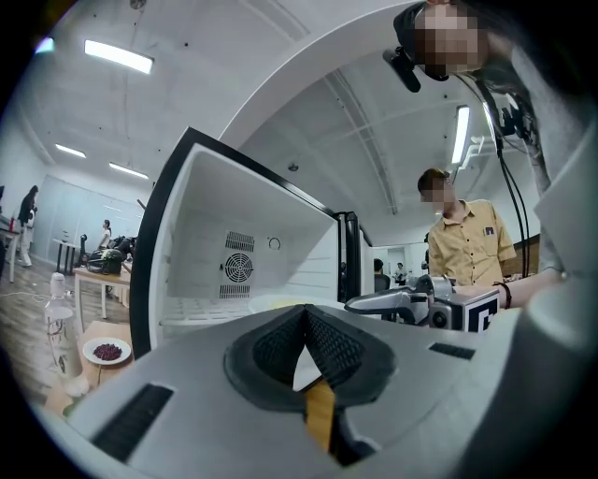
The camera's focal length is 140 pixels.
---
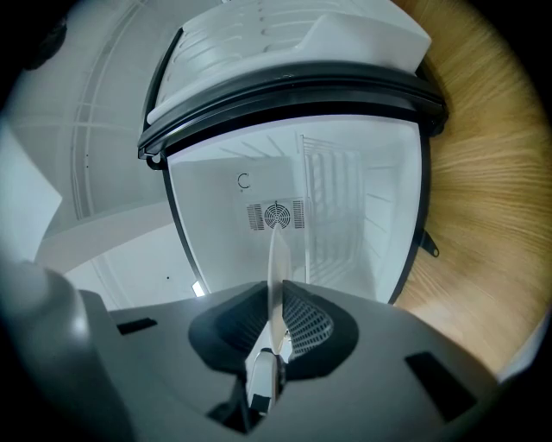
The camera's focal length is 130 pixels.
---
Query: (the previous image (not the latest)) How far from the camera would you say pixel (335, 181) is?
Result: 345.6 centimeters.
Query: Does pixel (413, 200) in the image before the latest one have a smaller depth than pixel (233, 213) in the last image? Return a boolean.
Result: False
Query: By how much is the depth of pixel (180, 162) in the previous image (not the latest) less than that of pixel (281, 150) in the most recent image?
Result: 12.9 centimeters.
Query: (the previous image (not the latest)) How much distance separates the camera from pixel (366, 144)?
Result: 225.2 centimeters.
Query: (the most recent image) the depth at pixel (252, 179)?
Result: 37.5 centimeters.
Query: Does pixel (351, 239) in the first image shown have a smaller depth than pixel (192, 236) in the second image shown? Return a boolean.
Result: False
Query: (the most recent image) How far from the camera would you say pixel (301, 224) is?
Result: 39.4 centimeters.
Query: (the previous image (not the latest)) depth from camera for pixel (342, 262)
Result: 38.5 centimeters.
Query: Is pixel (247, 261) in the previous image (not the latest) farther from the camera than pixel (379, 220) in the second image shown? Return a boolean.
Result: True
